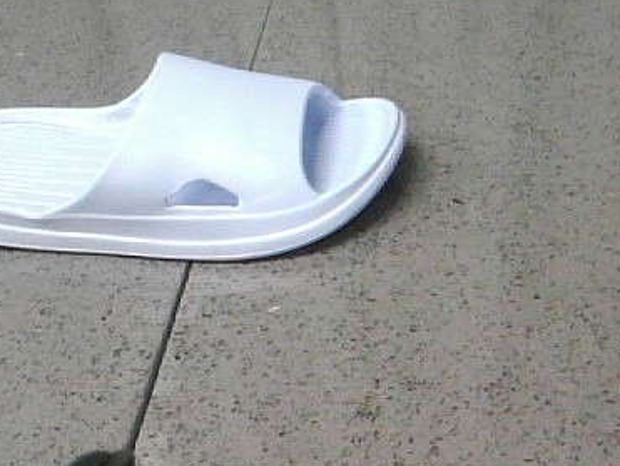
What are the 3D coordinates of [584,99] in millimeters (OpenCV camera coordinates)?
(153, -75, 453)

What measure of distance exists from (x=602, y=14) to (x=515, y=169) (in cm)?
18.2

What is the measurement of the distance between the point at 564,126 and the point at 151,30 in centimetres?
28.7

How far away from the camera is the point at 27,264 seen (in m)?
0.39

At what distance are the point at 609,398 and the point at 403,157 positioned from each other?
0.18 meters

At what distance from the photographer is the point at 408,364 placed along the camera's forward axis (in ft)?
1.05

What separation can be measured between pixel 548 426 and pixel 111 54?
1.260 feet

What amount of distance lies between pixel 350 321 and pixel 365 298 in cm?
1.5

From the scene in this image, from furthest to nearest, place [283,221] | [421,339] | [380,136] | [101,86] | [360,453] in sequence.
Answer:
[101,86] → [380,136] → [283,221] → [421,339] → [360,453]

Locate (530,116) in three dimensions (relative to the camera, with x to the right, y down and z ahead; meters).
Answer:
(0.120, -0.064, 0.446)

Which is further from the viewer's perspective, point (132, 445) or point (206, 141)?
point (206, 141)

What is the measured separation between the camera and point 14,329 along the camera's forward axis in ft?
1.19

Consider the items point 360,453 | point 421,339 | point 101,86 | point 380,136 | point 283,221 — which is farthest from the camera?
point 101,86

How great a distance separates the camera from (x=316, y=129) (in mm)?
406

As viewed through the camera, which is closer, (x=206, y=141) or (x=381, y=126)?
(x=206, y=141)

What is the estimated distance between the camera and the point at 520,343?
0.32 metres

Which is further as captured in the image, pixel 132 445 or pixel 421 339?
pixel 421 339

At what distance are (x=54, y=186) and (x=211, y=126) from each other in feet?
0.26

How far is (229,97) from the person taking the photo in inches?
15.36

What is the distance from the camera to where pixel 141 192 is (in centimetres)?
37.0

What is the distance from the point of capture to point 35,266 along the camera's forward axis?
39.2 cm

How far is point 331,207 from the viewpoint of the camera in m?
0.37

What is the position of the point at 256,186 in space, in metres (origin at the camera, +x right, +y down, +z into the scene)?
(-0.023, -0.021, 0.369)
